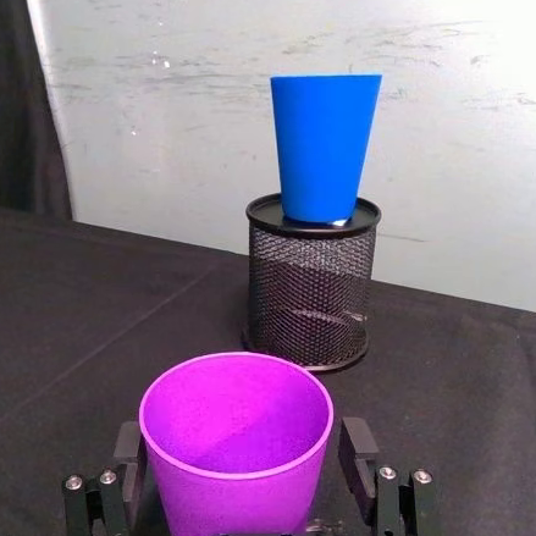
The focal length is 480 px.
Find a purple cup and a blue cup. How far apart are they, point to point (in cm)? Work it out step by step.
Purple cup: at (237, 425), depth: about 17.2 cm
Blue cup: at (324, 114), depth: about 26.0 cm
Offset in the image plane: about 15.1 cm
Depth offset = 26.0 - 17.2 = 8.8 cm
Distance = sqrt(offset in the image plane^2 + depth offset^2) = sqrt(15.1^2 + 8.8^2) = 17.5 cm
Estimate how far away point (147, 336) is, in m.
0.363
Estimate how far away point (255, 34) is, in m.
0.692
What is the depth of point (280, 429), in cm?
16.7
